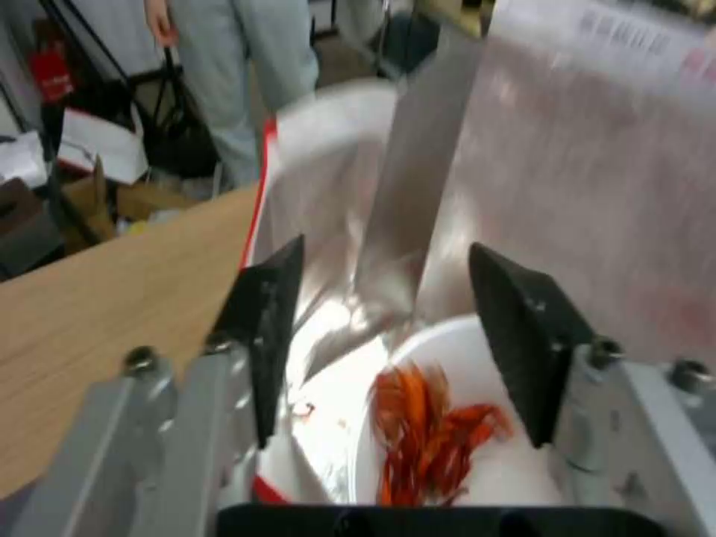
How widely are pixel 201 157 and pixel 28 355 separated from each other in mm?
1491

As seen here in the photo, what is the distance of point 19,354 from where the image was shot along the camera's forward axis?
0.439m

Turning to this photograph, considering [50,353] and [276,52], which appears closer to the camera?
[50,353]

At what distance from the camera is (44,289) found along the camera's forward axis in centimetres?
49.5

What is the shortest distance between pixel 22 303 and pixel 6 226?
40.2 centimetres

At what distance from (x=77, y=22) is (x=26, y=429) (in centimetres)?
229.7

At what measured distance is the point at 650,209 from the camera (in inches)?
9.49

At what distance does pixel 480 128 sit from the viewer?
309mm

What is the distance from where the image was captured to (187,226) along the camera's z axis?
1.898 feet

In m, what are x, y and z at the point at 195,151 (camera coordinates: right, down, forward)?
(-0.819, -0.442, 1.820)

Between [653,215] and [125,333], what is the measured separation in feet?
1.818

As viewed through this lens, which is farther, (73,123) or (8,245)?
(73,123)

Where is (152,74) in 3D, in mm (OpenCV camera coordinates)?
(-1293, -916, 2258)

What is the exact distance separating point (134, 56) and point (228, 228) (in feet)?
7.069

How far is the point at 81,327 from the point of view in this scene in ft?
1.523

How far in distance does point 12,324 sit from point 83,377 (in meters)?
0.131

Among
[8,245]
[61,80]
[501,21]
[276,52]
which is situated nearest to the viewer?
[501,21]

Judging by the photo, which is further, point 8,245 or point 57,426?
point 8,245

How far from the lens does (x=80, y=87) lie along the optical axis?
6.521 feet

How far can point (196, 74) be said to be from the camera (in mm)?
1206

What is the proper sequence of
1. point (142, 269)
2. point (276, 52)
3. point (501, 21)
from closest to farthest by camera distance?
1. point (501, 21)
2. point (142, 269)
3. point (276, 52)

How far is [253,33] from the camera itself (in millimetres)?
1166

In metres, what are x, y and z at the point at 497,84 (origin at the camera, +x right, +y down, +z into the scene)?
(0.114, -0.112, 0.293)
